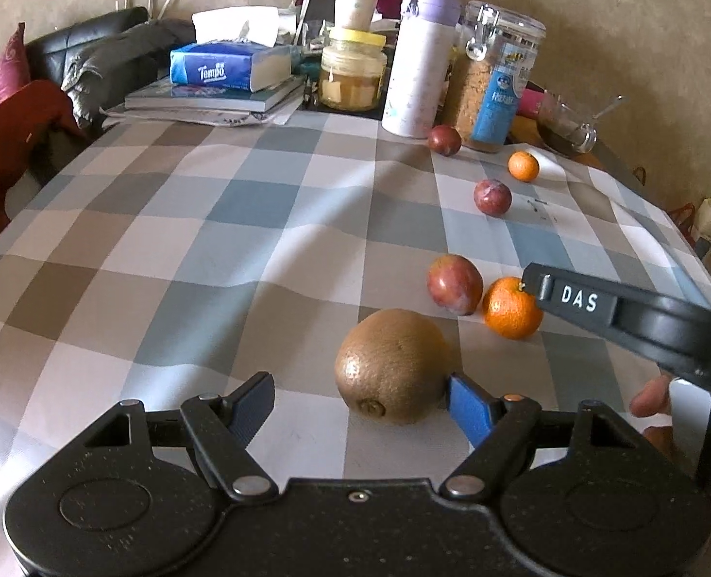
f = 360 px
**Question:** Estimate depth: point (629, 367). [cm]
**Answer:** 21.5 cm from the camera.

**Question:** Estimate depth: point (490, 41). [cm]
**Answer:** 31.2 cm from the camera.

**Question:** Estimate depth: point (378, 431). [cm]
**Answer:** 17.0 cm from the camera.

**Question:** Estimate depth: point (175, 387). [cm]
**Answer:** 16.1 cm from the camera.

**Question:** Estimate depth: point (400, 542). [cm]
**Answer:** 4.6 cm from the camera.

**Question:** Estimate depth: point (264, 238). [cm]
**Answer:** 25.5 cm from the camera.

